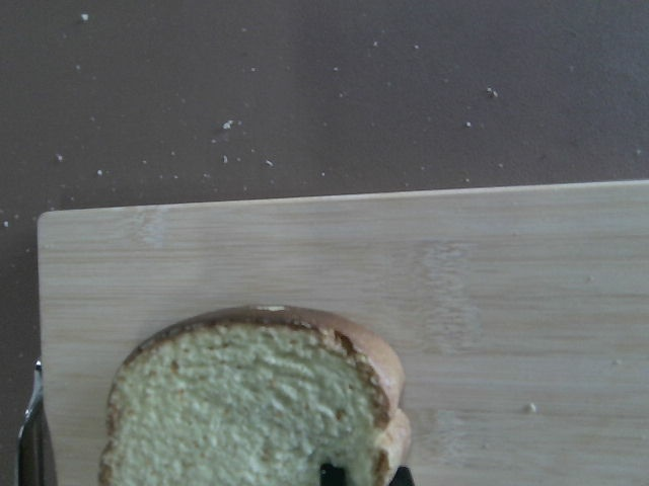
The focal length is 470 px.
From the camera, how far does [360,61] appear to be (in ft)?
0.59

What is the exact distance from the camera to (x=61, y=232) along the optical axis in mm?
191

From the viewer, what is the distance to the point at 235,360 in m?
0.15

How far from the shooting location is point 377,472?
5.56 inches

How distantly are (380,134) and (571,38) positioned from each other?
0.07 meters

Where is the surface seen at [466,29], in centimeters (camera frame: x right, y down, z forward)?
(5.2, -7.8, 17.2)

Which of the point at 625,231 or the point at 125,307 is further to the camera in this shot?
the point at 125,307

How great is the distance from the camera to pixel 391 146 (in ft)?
0.58

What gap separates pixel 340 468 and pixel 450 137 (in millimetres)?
120

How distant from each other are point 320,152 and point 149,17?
96mm

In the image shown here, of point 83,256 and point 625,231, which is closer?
point 625,231

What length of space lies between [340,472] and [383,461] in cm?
1.4

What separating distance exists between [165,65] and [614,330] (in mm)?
196

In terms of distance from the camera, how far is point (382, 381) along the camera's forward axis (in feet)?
0.47

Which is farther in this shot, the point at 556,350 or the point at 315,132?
the point at 315,132

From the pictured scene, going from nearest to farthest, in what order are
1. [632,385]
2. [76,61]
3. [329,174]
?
[632,385] < [329,174] < [76,61]

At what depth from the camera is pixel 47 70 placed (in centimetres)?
21.0

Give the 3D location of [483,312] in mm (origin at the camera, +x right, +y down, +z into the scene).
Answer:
(52, 24, 156)

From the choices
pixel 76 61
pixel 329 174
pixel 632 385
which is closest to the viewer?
pixel 632 385

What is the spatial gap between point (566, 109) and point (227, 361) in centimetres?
14.5

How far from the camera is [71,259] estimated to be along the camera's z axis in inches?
7.45

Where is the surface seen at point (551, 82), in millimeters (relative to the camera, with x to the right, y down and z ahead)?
(80, -56, 166)

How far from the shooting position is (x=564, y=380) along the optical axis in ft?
0.50
